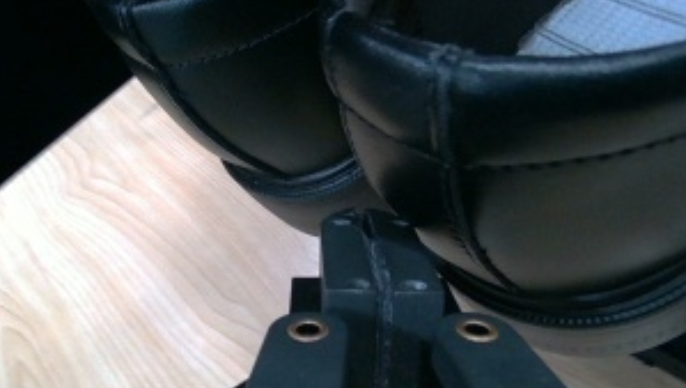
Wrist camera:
For the surface at (147, 269) versus the surface at (40, 212), the deeper object is the surface at (40, 212).
Measured point to point, the surface at (253, 37) and the surface at (512, 334) are 0.08 m apart.
The distance from the camera to the surface at (232, 306) is 0.29 m.
The depth of the surface at (423, 168) is 0.08 m.
The estimated distance from the surface at (423, 168) to the surface at (657, 301) is 0.06 m.
The distance from the surface at (232, 306) to the surface at (147, 269) is 0.08 m.
